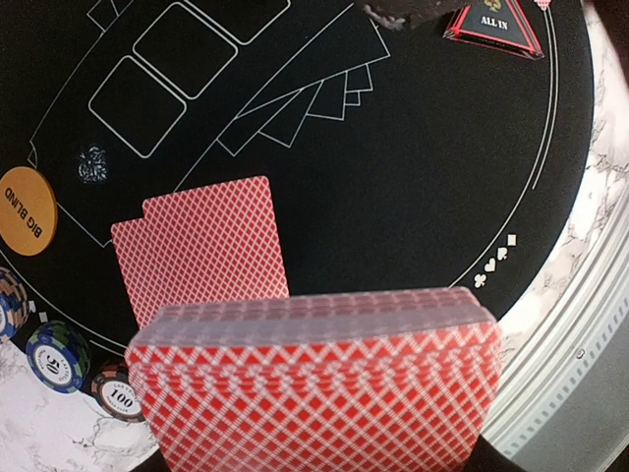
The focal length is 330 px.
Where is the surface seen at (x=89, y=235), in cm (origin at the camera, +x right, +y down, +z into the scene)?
(-11.9, -0.4, 14.2)

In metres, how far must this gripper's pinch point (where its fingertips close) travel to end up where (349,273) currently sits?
0.09

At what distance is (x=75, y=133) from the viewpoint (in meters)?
0.13

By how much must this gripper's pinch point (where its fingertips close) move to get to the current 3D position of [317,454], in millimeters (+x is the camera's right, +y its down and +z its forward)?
(-1, -14, -41)

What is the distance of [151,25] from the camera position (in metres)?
0.12

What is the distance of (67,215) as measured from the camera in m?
0.14

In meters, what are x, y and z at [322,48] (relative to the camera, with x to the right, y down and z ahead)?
(0.001, -0.092, 0.139)

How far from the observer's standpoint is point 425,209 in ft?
0.55

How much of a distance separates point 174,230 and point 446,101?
0.500 ft

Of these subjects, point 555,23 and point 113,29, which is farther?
point 555,23

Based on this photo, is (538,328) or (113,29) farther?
(538,328)

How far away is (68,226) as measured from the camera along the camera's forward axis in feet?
0.46

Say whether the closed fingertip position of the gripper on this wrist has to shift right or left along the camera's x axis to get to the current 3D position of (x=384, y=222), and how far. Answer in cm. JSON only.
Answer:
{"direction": "right", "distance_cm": 3.1}

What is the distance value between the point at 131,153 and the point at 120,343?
10.4cm

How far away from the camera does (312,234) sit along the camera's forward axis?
6.34 inches

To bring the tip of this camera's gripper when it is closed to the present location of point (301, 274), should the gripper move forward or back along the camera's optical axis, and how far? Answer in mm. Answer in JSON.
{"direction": "forward", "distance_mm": 72}

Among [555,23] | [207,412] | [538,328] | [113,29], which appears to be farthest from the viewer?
[538,328]

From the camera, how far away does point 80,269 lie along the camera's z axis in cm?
14.5

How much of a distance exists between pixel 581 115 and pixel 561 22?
0.222ft

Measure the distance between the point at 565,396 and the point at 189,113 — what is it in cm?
39.0

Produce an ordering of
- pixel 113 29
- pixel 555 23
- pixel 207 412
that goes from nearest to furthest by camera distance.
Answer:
pixel 207 412, pixel 113 29, pixel 555 23

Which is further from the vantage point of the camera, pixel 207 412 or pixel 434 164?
pixel 434 164

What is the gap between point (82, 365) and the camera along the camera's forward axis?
140mm

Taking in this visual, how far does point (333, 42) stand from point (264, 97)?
4.3cm

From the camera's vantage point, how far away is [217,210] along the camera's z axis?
0.493 ft

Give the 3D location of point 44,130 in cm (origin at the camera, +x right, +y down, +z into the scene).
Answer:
(-14.4, -5.8, 12.4)

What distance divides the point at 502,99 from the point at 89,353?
28.1 cm
